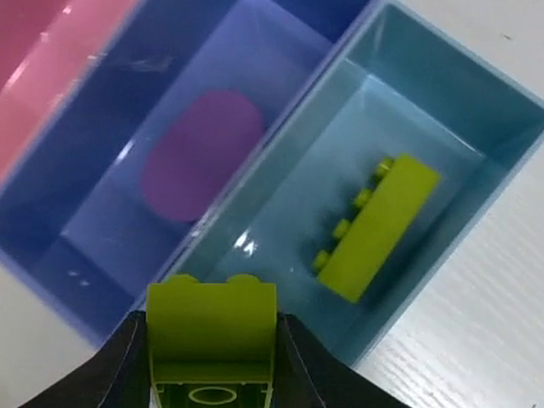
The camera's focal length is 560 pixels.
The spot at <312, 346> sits 115 mm from the camera.
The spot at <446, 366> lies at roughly 258 mm from the camera.
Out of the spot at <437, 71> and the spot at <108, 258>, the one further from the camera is the spot at <108, 258>.
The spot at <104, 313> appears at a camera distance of 222 mm.
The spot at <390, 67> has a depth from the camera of 252 mm.
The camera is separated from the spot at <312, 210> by 268 mm.
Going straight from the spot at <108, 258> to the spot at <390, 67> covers 160 mm.
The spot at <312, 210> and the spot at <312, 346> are 155 mm apart.
